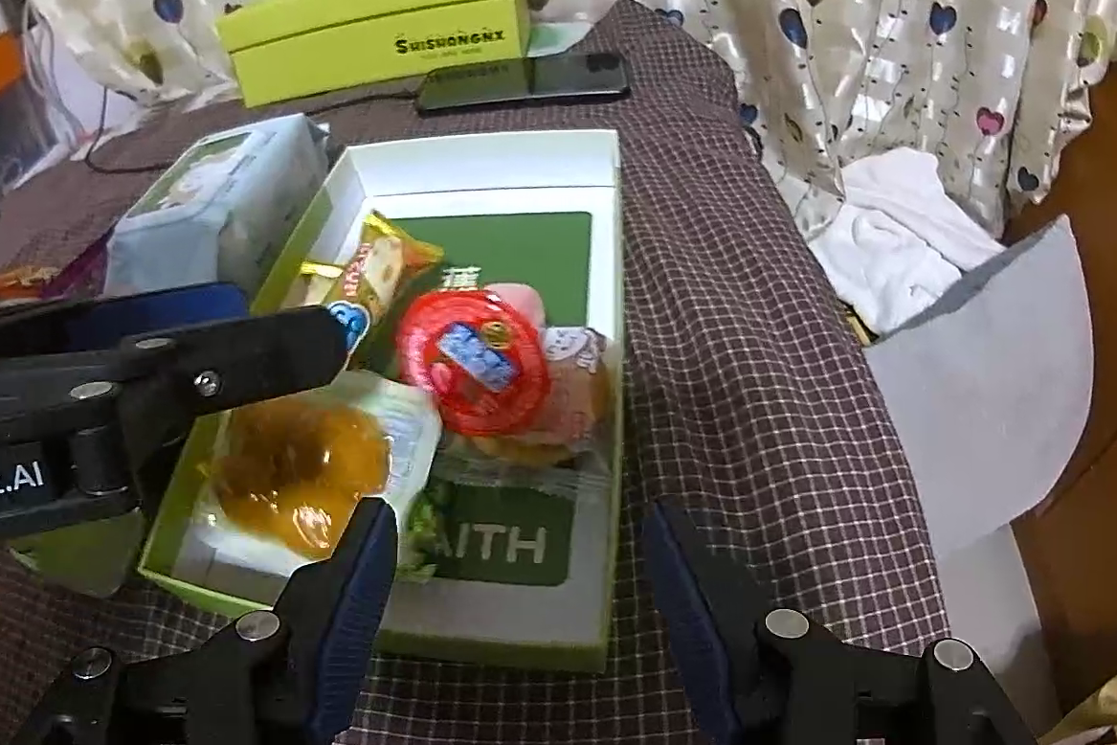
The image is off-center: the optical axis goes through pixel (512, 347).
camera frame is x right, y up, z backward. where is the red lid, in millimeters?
(-14, 2, -165)

